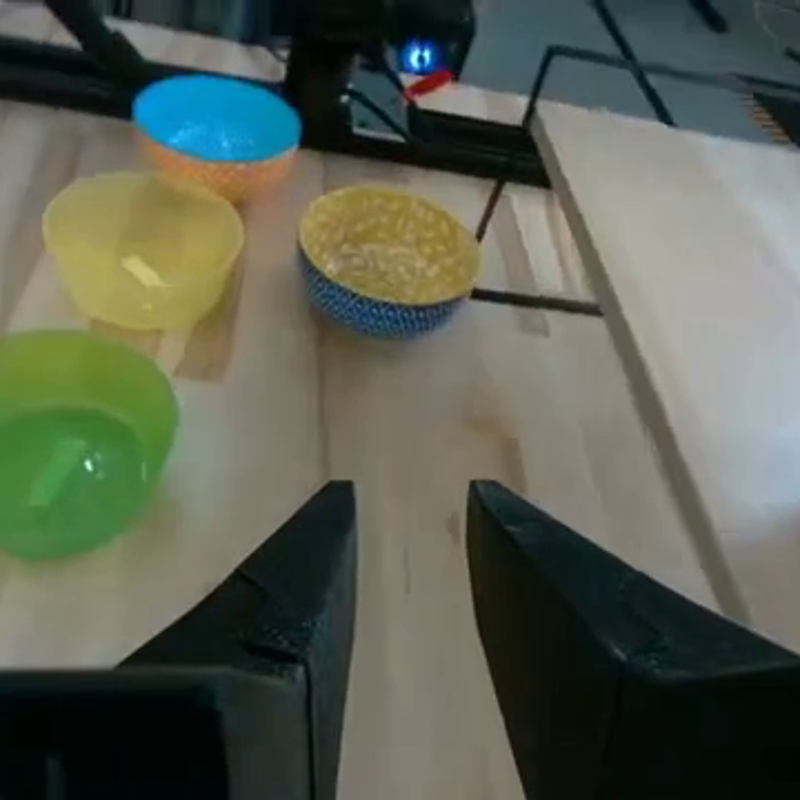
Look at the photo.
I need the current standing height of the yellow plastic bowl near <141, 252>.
0.041 metres
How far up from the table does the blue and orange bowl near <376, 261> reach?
0.057 metres
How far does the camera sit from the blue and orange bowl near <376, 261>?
0.512 metres
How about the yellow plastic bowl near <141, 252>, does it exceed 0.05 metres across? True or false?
true
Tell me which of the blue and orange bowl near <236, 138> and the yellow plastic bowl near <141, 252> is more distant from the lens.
the blue and orange bowl
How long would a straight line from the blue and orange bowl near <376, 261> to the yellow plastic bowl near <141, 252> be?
0.159 metres
